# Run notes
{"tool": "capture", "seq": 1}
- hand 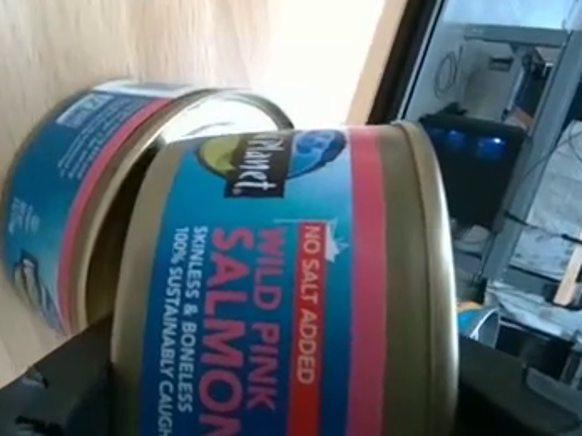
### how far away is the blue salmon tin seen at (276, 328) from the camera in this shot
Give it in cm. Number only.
7.7

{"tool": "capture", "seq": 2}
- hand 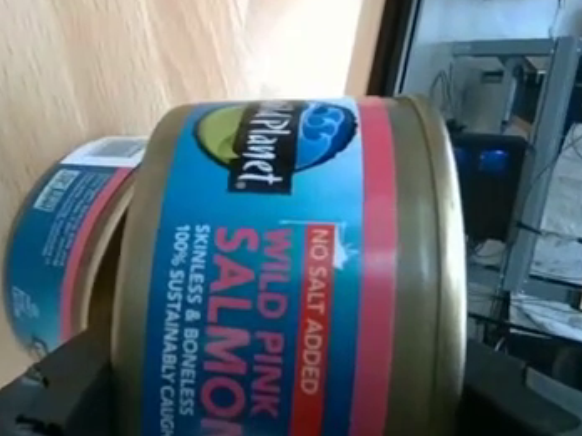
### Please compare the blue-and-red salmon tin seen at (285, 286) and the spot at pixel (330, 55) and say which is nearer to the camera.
blue-and-red salmon tin seen at (285, 286)

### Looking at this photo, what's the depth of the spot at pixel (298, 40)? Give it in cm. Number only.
32.1

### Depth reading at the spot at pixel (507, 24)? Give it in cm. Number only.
370.5

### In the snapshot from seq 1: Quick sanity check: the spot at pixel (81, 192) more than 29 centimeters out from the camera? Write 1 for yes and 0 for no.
0

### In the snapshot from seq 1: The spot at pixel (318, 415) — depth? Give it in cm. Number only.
7.5

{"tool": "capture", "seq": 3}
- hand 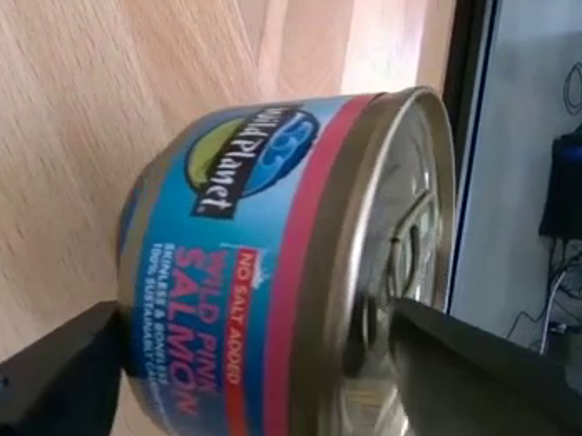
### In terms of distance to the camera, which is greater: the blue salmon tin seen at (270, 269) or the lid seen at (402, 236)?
lid

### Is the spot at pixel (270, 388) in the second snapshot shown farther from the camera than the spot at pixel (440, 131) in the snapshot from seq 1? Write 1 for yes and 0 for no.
0

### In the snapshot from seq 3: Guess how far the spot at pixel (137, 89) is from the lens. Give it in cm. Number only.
16.9

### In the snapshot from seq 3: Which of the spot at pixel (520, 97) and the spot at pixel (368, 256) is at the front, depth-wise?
spot at pixel (368, 256)

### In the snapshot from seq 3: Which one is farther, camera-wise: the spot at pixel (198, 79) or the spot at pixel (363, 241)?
spot at pixel (198, 79)

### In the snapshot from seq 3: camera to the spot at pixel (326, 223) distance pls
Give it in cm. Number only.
8.9

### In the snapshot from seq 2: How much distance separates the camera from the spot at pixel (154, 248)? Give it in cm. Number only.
8.0

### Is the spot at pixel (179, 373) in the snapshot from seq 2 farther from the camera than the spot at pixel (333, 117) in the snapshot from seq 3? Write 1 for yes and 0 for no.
0

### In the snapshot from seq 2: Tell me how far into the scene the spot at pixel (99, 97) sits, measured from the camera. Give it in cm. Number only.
15.8

